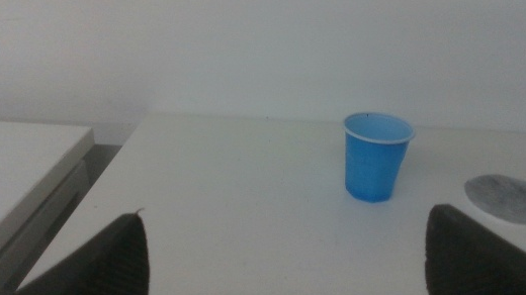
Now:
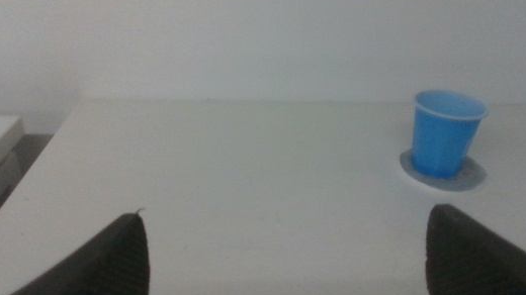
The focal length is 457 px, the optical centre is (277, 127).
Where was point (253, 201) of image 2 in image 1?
[310, 224]
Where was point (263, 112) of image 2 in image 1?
[321, 134]
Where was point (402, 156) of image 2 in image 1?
[465, 187]
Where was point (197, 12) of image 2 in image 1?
[262, 34]
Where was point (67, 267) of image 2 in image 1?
on the gripper
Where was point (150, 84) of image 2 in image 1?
[213, 102]
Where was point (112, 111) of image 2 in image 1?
[176, 126]
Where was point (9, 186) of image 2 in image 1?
[78, 192]
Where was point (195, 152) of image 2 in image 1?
[254, 170]
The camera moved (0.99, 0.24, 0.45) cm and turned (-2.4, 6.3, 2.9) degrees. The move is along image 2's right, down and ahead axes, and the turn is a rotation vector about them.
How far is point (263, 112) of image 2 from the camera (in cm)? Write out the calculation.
Match in image 1: (321, 134)
Lens distortion: small
With the camera's turn undone = (321, 134) rotated by (2.4, -6.3, -2.9) degrees = (270, 114)
Parallax in x = 270 − 263 = 7 px, too small to triangulate
Estimated depth ≈ 61.2 cm
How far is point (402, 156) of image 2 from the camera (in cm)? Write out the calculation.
Match in image 1: (465, 187)
Lens distortion: small
With the camera's turn undone = (465, 187) rotated by (2.4, -6.3, -2.9) degrees = (410, 158)
Parallax in x = 410 − 402 = 8 px, too small to triangulate
Estimated depth ≈ 51.4 cm
